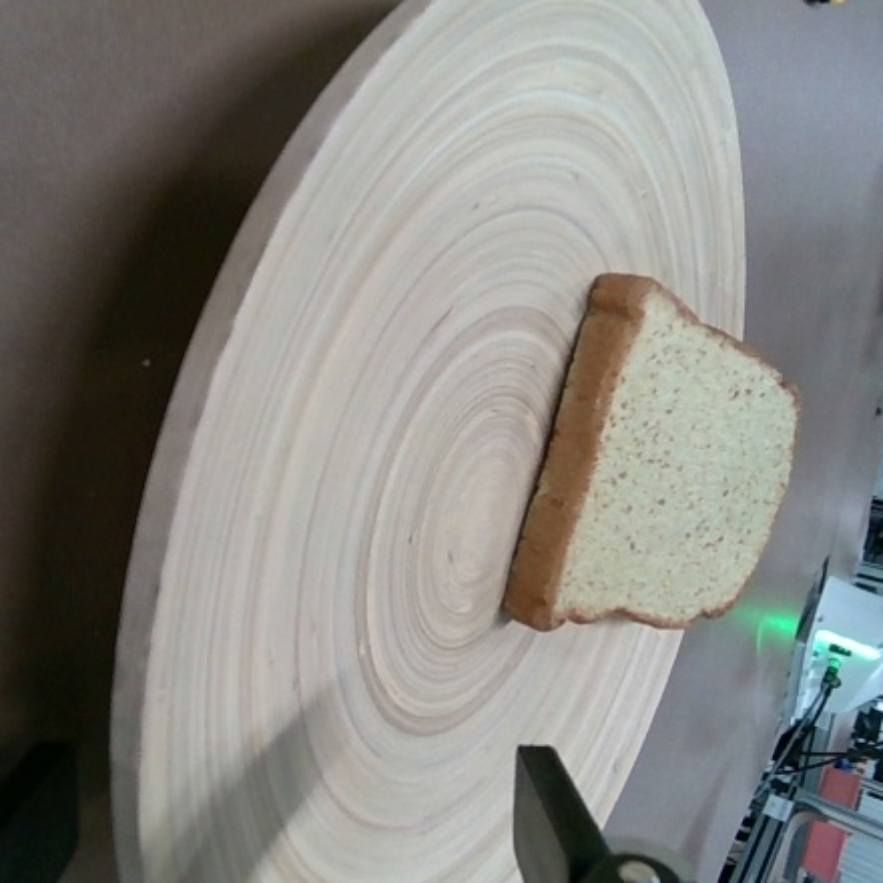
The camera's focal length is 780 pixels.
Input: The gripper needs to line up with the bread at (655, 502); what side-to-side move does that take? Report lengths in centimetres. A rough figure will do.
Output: right by 12
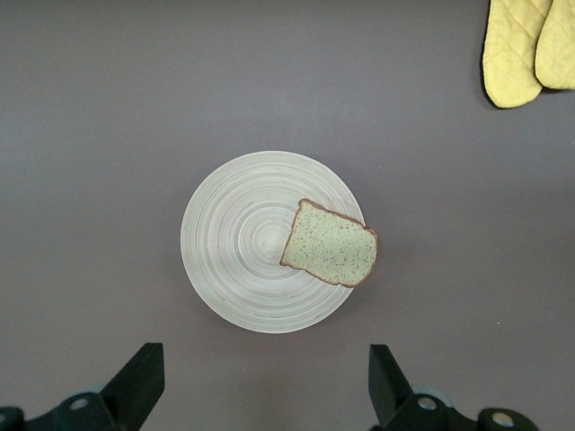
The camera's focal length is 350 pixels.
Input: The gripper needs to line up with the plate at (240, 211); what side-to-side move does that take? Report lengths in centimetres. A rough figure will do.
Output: left by 7
